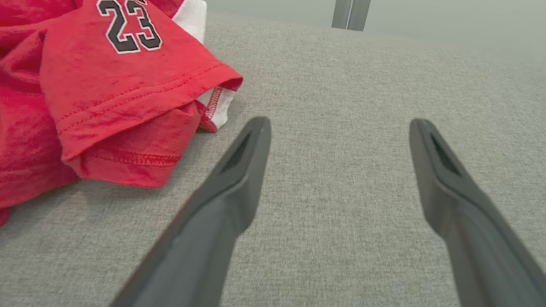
Question: Give me the depth of point (196, 124). Answer in centimetres. Just the number.
Answer: 22.2

Question: Along the viewing direction, how far away is point (83, 221), in centimetres? Just the number.
Answer: 20.2

Question: Work out how far point (382, 228) is from the camera's viewpoint. Answer in centimetres. Just the number.
Answer: 20.3

